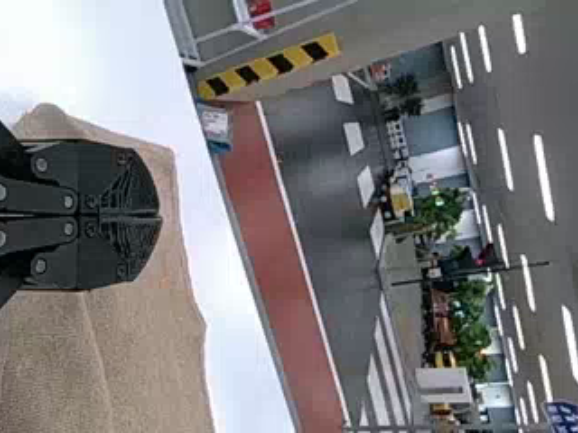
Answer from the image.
(1) Can you tell me whether the cloth at pixel (x=134, y=347) or point (x=286, y=219) is closer to the camera?
[A] point (x=286, y=219)
[B] the cloth at pixel (x=134, y=347)
Solution: B
(2) camera to point (x=42, y=83) distance pls
[A] 0.5 feet
[B] 1.0 feet
[C] 2.1 feet
Solution: B
(3) Need depth of point (x=542, y=276) from the camera.
[A] 59.5 feet
[B] 96.4 feet
[C] 36.8 feet
[D] 22.7 feet
Solution: D
(4) How far does the camera sit from point (x=566, y=269)?
[A] 18.3 feet
[B] 56.7 feet
[C] 99.6 feet
[D] 32.2 feet
Solution: A
